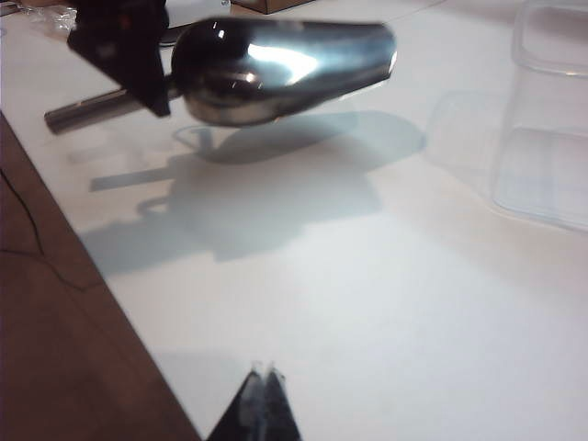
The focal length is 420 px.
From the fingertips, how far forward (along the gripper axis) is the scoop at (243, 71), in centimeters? about 21.7 centimeters
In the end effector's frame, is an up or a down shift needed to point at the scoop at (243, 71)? up
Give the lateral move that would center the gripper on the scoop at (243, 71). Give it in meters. 0.031 meters left
